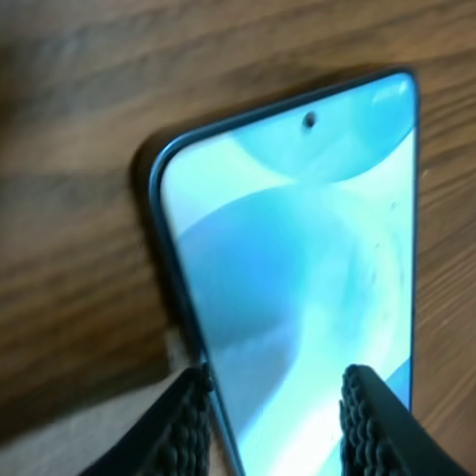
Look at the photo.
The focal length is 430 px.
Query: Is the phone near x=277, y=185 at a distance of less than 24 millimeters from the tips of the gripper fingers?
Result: no
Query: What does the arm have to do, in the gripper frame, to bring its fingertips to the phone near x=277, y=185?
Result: 4 millimeters right / 42 millimeters up / 17 millimeters forward
